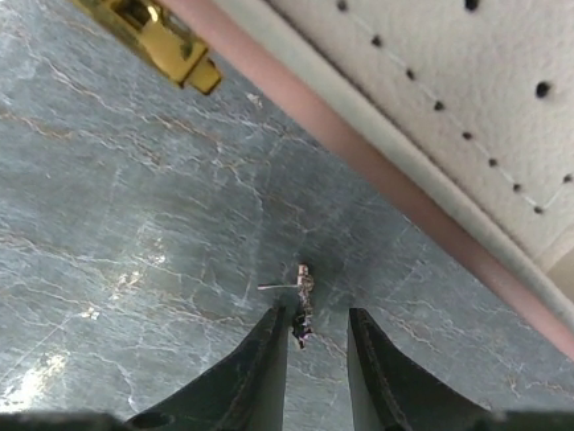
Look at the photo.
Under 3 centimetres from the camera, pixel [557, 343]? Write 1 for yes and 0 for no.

0

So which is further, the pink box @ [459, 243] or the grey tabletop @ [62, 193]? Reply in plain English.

In terms of distance to the camera, between the pink box @ [459, 243] and the grey tabletop @ [62, 193] the larger belongs to the grey tabletop.

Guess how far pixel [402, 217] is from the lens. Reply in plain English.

The depth of pixel [402, 217] is 14.4 centimetres.

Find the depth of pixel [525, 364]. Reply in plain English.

The scene depth at pixel [525, 364] is 17.1 centimetres.

